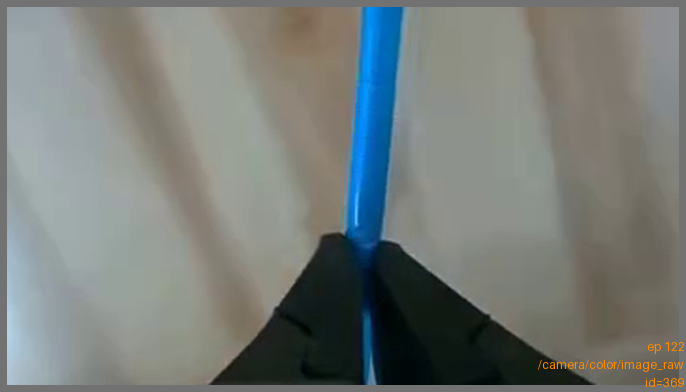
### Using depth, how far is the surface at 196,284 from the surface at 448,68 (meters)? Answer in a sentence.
I'd say 0.132m.

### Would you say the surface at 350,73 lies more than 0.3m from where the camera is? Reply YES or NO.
NO

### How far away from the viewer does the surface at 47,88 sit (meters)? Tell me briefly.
Around 0.213m.

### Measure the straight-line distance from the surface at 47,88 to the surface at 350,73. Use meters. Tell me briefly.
0.109m or so.

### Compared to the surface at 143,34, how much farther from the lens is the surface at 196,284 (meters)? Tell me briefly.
0.046m behind.

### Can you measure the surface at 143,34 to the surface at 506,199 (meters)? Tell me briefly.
Around 0.146m, point to point.

